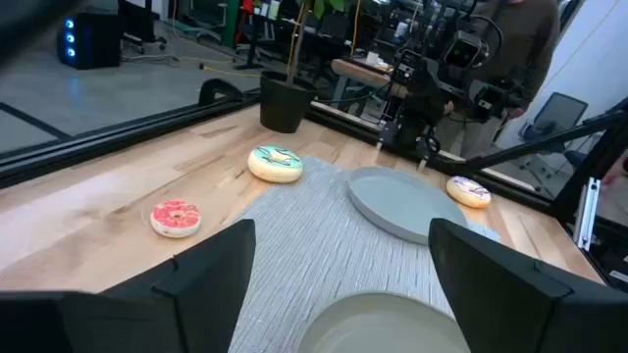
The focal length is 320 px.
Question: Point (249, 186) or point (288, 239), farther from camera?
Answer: point (249, 186)

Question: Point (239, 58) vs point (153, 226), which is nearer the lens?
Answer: point (153, 226)

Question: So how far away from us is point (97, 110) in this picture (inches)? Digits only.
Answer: 98.5

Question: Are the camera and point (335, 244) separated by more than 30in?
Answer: No

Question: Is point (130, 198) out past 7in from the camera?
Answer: Yes

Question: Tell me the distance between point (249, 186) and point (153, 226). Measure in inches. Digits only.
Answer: 6.1

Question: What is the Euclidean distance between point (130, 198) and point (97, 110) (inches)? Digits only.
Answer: 105.9

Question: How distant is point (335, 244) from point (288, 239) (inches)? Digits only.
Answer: 2.3

